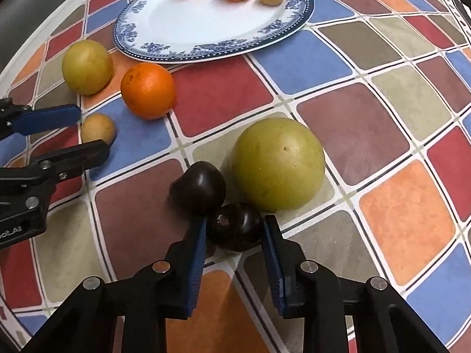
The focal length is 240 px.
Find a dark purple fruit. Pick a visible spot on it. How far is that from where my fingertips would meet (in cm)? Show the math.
Where the fingertips would meet: at (236, 224), depth ~ 12.9 cm
Dark purple fruit: at (235, 226), depth ~ 10.8 cm
Forward = object depth - fingertip depth = 10.8 - 12.9 = -2.1 cm
Right of the fingertips ~ 0.0 cm
Down from the fingertips ~ -0.5 cm
Distance = sqrt(forward**2 + right**2 + down**2) = sqrt((-2.1)**2 + 0.0**2 + (-0.5)**2) = 2.2 cm
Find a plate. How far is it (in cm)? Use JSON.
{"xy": [161, 27], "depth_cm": 20.7}
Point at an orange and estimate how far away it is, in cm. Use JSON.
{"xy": [146, 87], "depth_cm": 13.3}
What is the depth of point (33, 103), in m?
0.196
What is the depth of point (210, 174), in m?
0.120
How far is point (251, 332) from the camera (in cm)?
10.3
